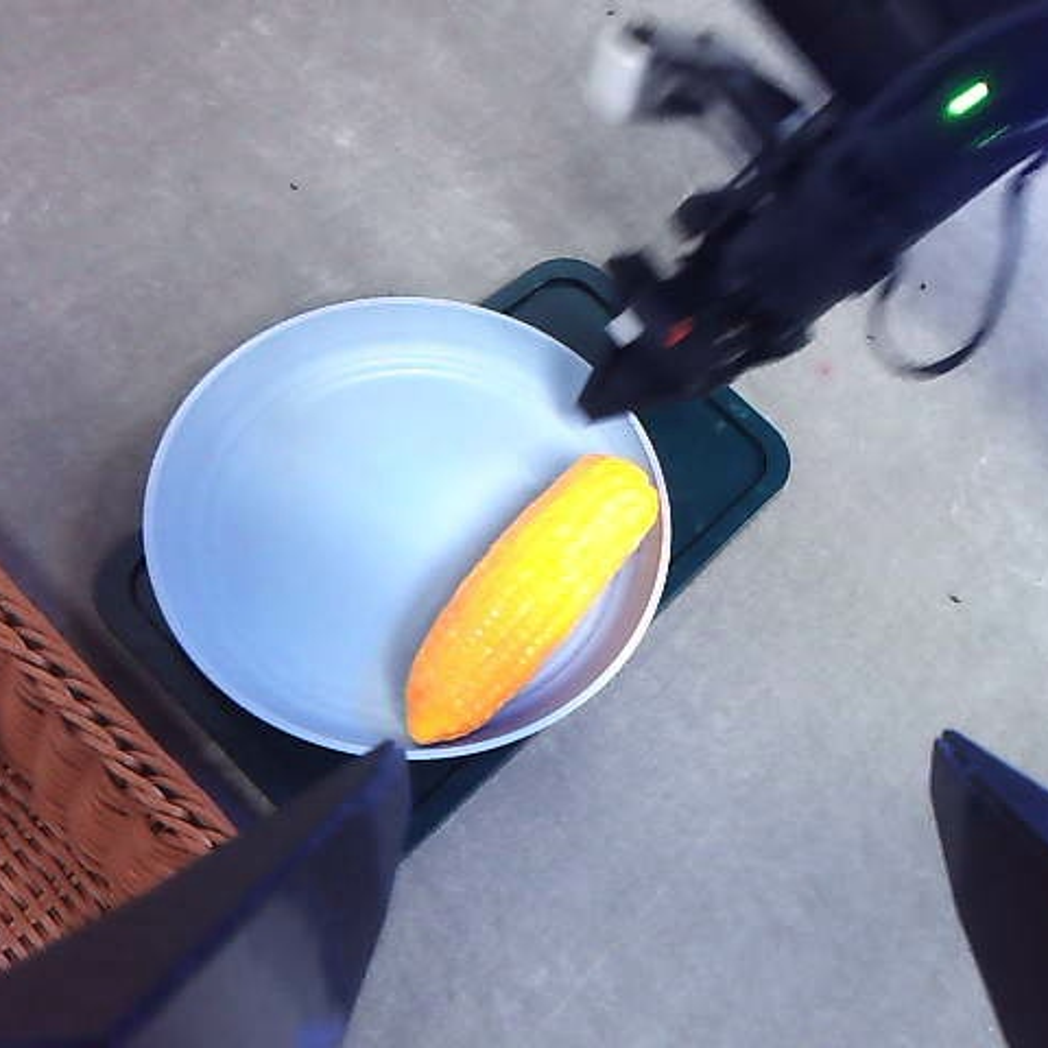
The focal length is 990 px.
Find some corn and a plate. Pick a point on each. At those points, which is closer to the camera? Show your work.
Corn: pixel (553, 562), depth ≈ 38.6 cm
Plate: pixel (354, 457), depth ≈ 43.1 cm
Comparison: 38.6 < 43.1
Closer to the camera: corn
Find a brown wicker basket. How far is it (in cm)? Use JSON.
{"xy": [86, 817], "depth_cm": 32.1}
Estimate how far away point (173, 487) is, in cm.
38.2
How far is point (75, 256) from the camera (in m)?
0.45
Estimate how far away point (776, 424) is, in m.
0.49
